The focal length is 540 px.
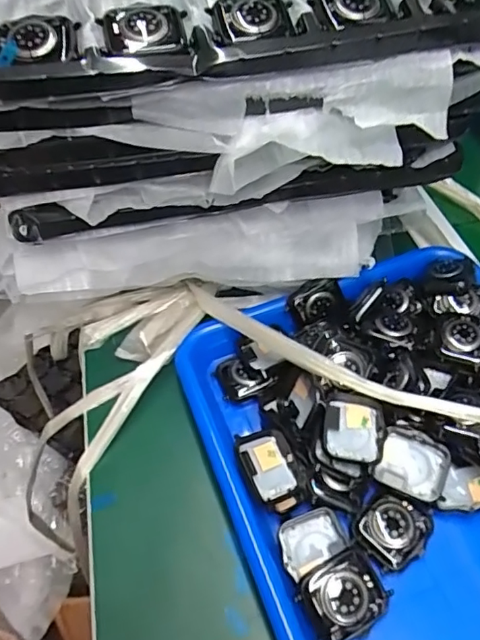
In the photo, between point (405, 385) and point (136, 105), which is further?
point (405, 385)

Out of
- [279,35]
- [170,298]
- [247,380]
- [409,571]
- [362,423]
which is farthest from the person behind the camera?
[170,298]

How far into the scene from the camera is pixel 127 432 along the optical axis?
384 mm

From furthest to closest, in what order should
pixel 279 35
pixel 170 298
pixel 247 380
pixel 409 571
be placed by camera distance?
pixel 170 298, pixel 247 380, pixel 409 571, pixel 279 35

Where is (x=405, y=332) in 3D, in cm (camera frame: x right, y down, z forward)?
(11.5, 0.8, 37.2)

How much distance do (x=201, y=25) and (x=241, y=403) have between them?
243 mm

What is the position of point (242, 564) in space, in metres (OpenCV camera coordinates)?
(0.002, 0.144, 0.326)

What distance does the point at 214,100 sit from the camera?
290mm

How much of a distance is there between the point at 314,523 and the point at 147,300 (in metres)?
0.215

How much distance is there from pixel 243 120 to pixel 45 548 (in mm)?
706

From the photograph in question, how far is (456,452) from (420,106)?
20.7cm

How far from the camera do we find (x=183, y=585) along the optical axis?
32.1 cm

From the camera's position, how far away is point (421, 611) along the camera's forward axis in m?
0.301

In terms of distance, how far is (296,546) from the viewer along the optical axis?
0.322 meters

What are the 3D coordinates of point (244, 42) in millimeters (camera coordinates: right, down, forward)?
(2, -148, 276)

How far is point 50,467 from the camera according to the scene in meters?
0.860

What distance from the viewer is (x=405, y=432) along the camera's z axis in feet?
1.121

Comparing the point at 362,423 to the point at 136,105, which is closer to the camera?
the point at 136,105

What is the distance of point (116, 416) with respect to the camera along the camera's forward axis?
372mm

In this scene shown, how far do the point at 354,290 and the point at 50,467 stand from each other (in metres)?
0.639

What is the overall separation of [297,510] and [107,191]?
22.6 centimetres

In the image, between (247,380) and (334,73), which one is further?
(247,380)

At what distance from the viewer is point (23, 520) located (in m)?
0.789
